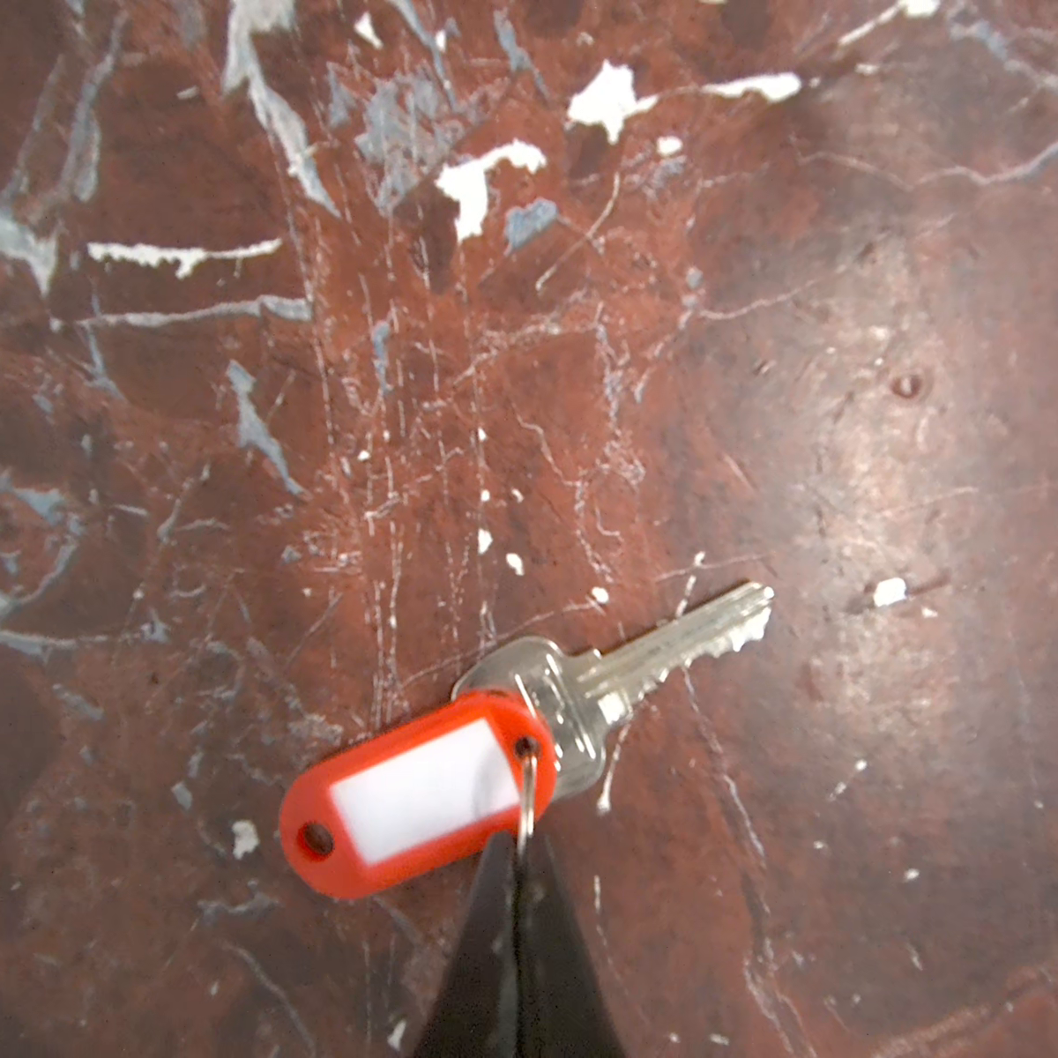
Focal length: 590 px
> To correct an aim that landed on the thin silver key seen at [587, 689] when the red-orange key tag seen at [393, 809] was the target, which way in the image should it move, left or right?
Left.
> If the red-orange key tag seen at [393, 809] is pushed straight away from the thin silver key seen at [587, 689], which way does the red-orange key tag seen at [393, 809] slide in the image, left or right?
Left.
